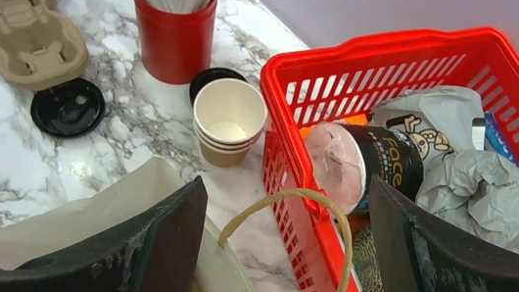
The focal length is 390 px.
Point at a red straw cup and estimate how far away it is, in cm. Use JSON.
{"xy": [176, 39], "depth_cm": 50.7}
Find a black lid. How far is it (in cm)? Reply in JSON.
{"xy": [68, 110], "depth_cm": 52.6}
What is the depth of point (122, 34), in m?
0.611
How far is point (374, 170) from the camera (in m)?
0.383
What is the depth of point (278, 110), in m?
0.341
